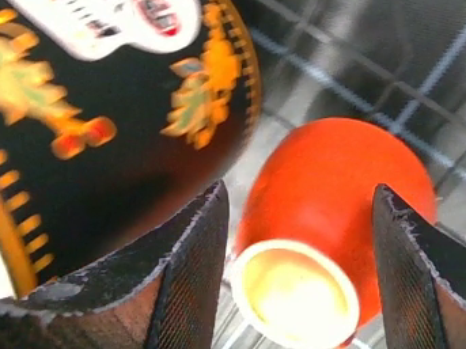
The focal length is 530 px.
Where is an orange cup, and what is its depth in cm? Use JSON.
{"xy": [302, 274], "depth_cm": 14.9}
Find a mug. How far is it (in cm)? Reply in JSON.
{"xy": [67, 87], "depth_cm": 11.1}
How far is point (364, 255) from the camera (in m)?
0.15
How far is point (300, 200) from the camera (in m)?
0.15
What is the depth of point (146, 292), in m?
0.07
